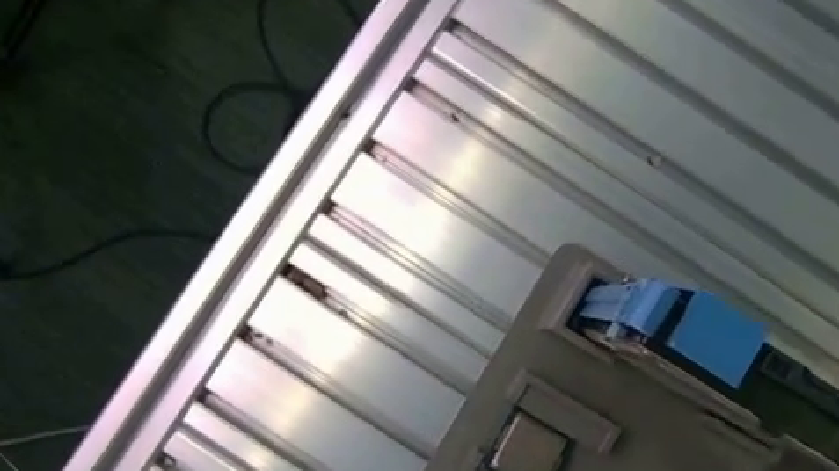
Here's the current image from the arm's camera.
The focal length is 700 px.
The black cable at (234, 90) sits 47 in from the camera.
